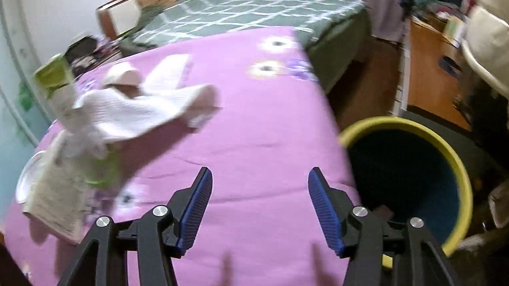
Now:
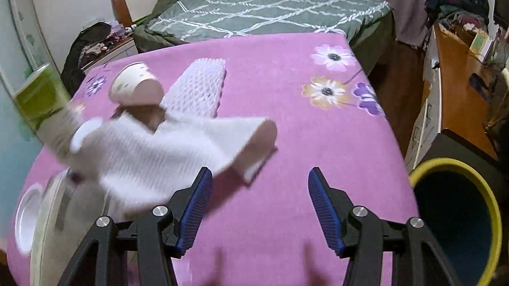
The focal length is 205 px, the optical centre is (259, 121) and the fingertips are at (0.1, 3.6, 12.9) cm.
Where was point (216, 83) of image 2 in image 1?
[181, 70]
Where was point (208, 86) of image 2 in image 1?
[175, 73]
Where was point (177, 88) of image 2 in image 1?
[151, 77]
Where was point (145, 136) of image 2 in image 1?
[124, 98]
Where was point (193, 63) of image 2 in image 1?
[166, 58]
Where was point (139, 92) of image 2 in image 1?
[123, 78]
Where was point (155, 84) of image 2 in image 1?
[135, 73]
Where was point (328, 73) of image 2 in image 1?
[271, 55]
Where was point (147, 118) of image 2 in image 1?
[128, 92]
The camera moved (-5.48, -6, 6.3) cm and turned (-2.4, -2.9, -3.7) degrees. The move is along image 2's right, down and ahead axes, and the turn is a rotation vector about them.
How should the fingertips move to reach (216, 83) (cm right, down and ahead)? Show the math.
Match in image 1: (181, 70)
Lens distortion: too large to triangulate
Depth by eye: about 28.2 cm
Right of the camera: about -6.2 cm
Down from the camera: about -5.4 cm
Offset = (right, down, depth) - fingertips = (-6.2, -5.4, 28.2) - (0.1, 3.6, 12.9) = (-6.3, -9.0, 15.3) cm
Between the fingers? no
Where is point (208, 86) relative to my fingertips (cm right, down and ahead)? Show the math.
Match in image 1: (175, 73)
Lens distortion: too large to triangulate
Depth by eye: about 27.3 cm
Right of the camera: about -7.0 cm
Down from the camera: about -4.7 cm
Offset = (right, down, depth) - fingertips = (-7.0, -4.7, 27.3) - (0.1, 3.6, 12.9) = (-7.1, -8.3, 14.4) cm
Between the fingers? no
